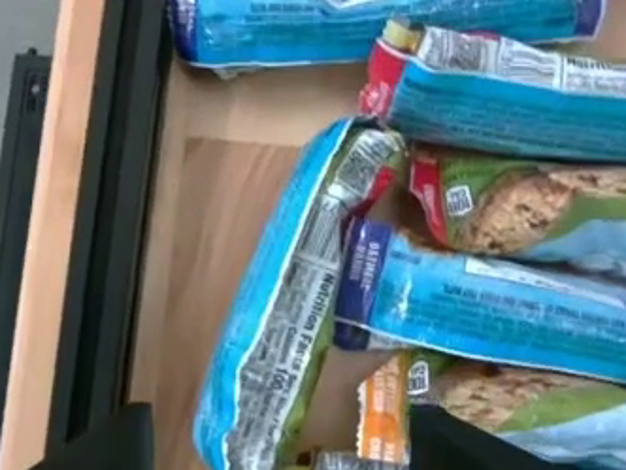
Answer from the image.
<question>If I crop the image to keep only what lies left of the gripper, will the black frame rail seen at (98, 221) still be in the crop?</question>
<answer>Yes.</answer>
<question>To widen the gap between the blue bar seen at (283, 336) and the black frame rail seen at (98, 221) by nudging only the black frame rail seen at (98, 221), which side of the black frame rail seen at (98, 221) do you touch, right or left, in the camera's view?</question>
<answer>Right.</answer>
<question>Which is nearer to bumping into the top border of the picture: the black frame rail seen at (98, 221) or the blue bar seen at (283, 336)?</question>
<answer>The black frame rail.</answer>
